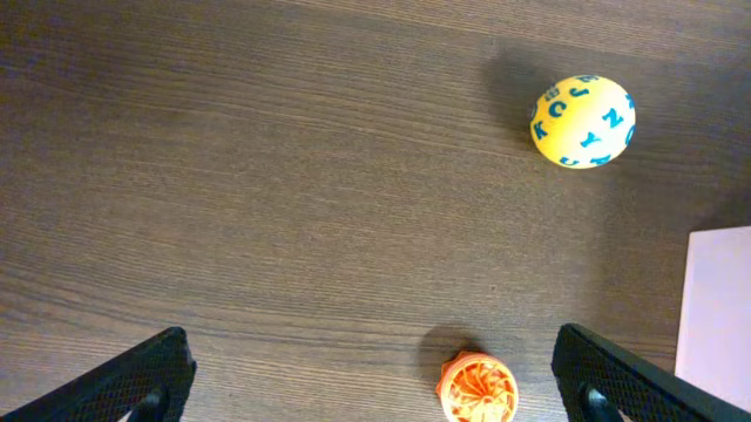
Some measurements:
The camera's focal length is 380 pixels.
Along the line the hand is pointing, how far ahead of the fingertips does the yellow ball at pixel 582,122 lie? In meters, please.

~0.177m

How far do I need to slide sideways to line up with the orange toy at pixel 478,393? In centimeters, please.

6.7cm to the right

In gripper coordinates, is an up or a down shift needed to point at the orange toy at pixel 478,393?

down

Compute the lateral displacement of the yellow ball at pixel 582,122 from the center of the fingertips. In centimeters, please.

13.4cm to the right

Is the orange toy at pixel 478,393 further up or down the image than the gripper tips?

down

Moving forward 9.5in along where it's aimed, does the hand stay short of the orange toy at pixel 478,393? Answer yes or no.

no

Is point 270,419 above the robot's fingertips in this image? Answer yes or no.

no

